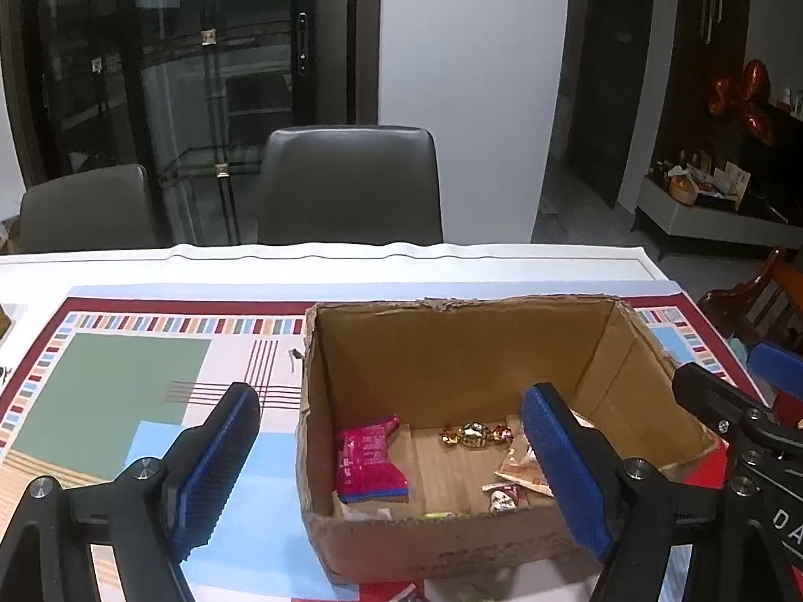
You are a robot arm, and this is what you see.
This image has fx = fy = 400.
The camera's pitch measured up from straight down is 52 degrees.
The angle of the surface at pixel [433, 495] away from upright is 88 degrees.
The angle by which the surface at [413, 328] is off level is 89 degrees.
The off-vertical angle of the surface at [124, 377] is 90 degrees.
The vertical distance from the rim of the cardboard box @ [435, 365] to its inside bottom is 0.144 m.
